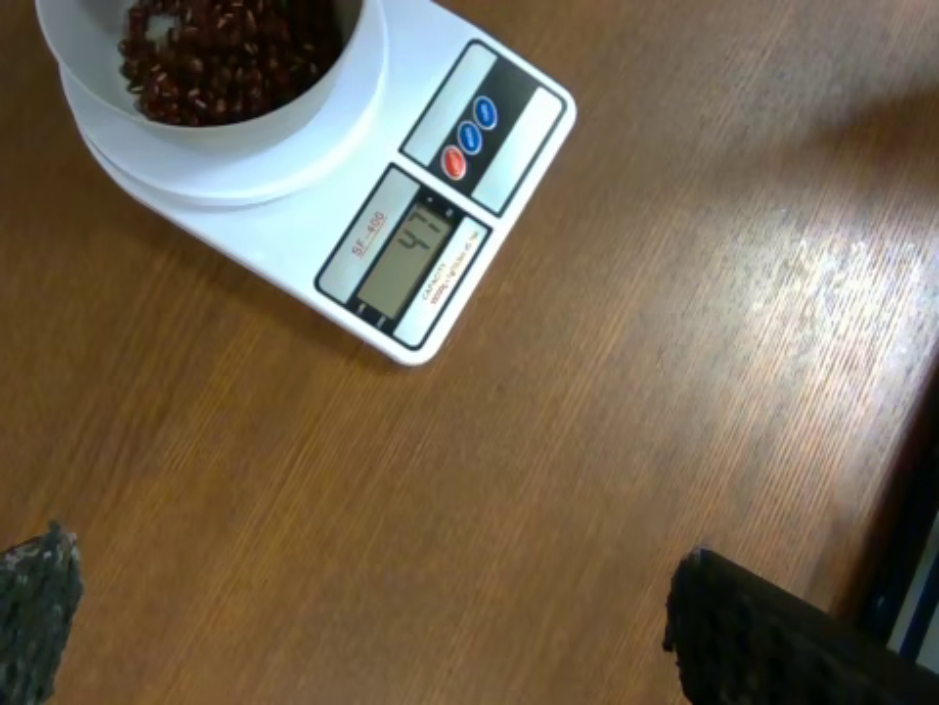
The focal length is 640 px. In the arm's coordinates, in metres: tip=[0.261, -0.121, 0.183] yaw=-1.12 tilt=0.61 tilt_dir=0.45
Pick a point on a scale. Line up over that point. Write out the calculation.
Scale: pixel (364, 212)
Going straight down, the gripper lands at: (383, 494)
Offset right in the image ≈ -0.009 m
Offset up in the image ≈ 0.124 m
Image right, in the arm's axes = (cos(yaw), sin(yaw)) = (cos(-1.12), sin(-1.12)) = (0.436, -0.900)
Image up, in the arm's axes = (-sin(yaw), cos(yaw)) = (0.900, 0.436)
Move = offset right × image right + offset up × image up = -0.009 × (0.436, -0.900) + 0.124 × (0.900, 0.436) = (0.108, 0.062) m
Goal = tip + move = (0.261, -0.121) + (0.108, 0.062) = (0.369, -0.059) m
Distance to move = √(0.108² + 0.062²) = 0.125 m
Lined up before the move (within 0.02 m)? 0.125 ≥ 0.02, so no
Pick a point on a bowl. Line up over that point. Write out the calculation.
Bowl: pixel (81, 46)
Going straight down, the gripper lands at: (383, 494)
Offset right in the image ≈ -0.116 m
Offset up in the image ≈ 0.171 m
Image right, in the arm's axes = (cos(yaw), sin(yaw)) = (cos(-1.12), sin(-1.12)) = (0.436, -0.900)
Image up, in the arm's axes = (-sin(yaw), cos(yaw)) = (0.900, 0.436)
Move = offset right × image right + offset up × image up = -0.116 × (0.436, -0.900) + 0.171 × (0.900, 0.436) = (0.103, 0.179) m
Goal = tip + move = (0.261, -0.121) + (0.103, 0.179) = (0.364, 0.058) m
Distance to move = √(0.103² + 0.179²) = 0.207 m
Lined up before the move (within 0.02 m)? 0.207 ≥ 0.02, so no
